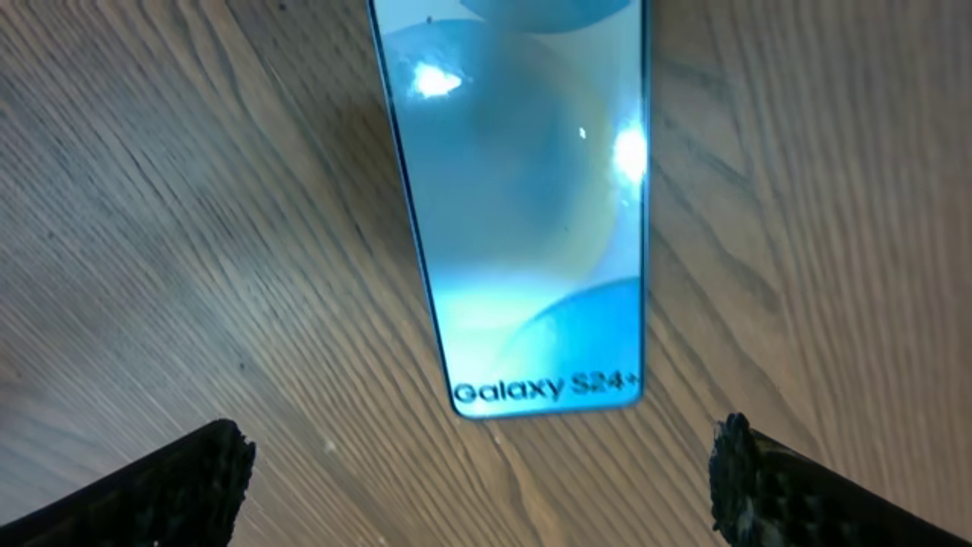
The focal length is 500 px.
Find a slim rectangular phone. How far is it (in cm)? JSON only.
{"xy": [514, 76], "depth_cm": 13.9}
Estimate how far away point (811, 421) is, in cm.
20.6
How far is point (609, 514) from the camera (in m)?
0.232
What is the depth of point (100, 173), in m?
0.163
